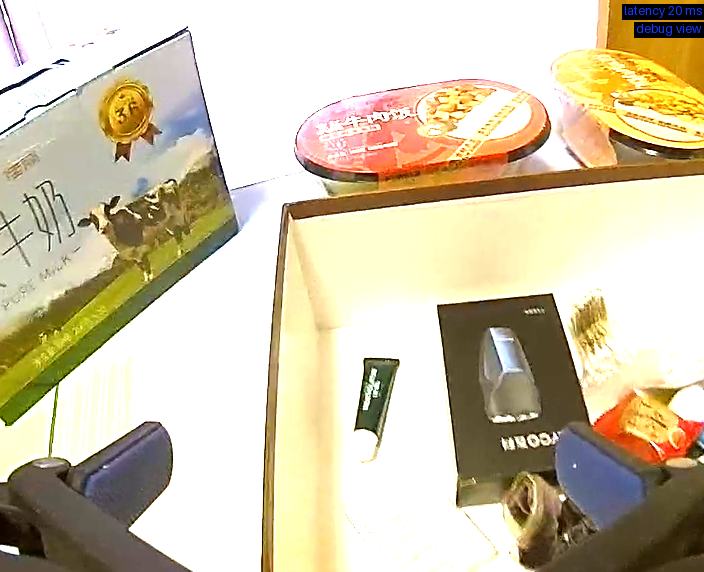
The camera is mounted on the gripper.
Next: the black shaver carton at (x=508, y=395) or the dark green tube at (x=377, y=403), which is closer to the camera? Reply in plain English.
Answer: The black shaver carton is nearer.
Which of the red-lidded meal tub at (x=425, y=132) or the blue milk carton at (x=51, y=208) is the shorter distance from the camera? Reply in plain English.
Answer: The blue milk carton, by the look of it.
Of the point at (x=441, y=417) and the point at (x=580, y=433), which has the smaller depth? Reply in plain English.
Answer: The closer one is the point at (x=580, y=433).
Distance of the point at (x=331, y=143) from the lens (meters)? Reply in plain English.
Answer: Its depth is about 0.460 m.
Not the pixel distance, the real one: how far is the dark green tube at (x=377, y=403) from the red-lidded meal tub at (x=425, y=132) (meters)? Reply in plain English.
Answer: I get 0.215 m.
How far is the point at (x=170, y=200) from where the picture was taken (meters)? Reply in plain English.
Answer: 0.460 m, roughly.
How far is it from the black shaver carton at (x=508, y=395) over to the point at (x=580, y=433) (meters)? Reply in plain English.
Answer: Around 0.205 m.
